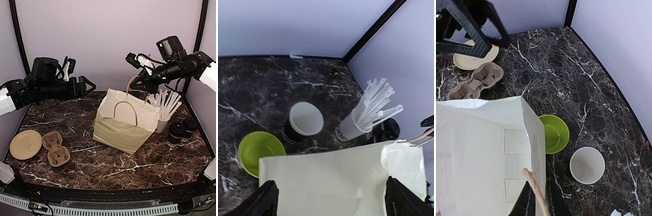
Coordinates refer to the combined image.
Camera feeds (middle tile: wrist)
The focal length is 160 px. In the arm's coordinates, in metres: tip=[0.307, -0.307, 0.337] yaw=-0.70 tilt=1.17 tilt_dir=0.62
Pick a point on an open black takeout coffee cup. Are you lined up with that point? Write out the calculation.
Open black takeout coffee cup: at (306, 119)
Going straight down, the gripper lands at: (260, 202)
Gap right in the picture: about 0.068 m
Gap up in the picture: about 0.216 m
Picture right, in the arm's axes = (cos(yaw), sin(yaw)) = (cos(-0.70), sin(-0.70)) = (0.765, -0.644)
Picture up, in the arm's axes = (-sin(yaw), cos(yaw)) = (0.644, 0.765)
Move = gap right * picture right + gap up * picture up = 0.068 * (0.765, -0.644) + 0.216 * (0.644, 0.765) = (0.191, 0.121) m
New position = tip + move = (0.307, -0.307) + (0.191, 0.121) = (0.498, -0.186) m
Distance to move = sqrt(0.191^2 + 0.121^2) = 0.226 m
Lined up (within 0.02 m)? 0.226 >= 0.02, so no
